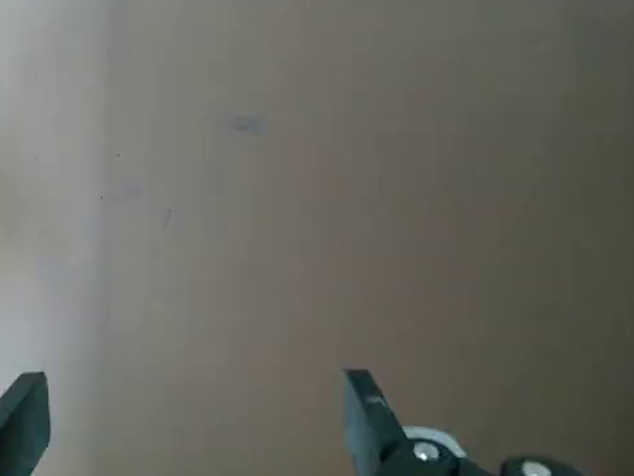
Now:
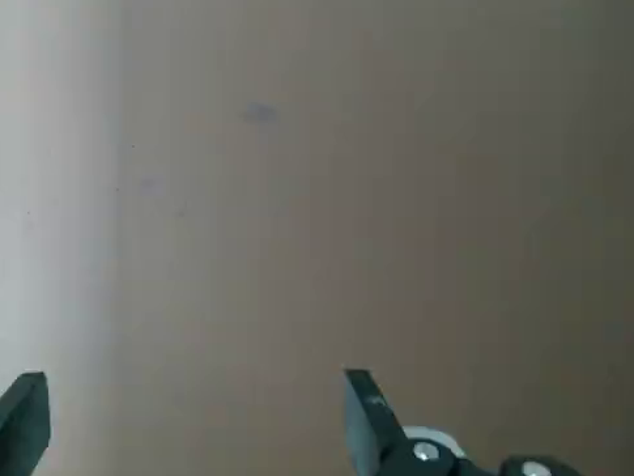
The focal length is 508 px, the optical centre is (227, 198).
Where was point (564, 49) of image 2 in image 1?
[538, 67]
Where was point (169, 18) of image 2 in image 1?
[156, 29]
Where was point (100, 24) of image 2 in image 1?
[87, 32]
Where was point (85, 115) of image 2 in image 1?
[71, 123]
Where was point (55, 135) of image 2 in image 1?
[40, 142]
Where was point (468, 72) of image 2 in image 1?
[447, 87]
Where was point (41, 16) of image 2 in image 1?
[28, 23]
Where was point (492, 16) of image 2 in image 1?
[470, 34]
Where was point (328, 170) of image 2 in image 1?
[311, 181]
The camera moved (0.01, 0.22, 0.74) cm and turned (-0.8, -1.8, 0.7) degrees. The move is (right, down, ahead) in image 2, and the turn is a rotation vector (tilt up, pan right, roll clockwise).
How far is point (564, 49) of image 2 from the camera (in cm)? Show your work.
In image 1: (538, 67)
Lens distortion: small
Corrected for the turn = (538, 67) rotated by (0.8, 1.8, -0.7) degrees = (560, 53)
Disparity in x = 560 - 564 = -4 px, too small to triangulate
Depth ≈ 60.8 cm
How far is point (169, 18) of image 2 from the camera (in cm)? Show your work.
In image 1: (156, 29)
Lens distortion: small
Corrected for the turn = (156, 29) rotated by (0.8, 1.8, -0.7) degrees = (170, 23)
Disparity in y = 23 - 18 = 5 px, too small to triangulate
Depth ≈ 62.0 cm
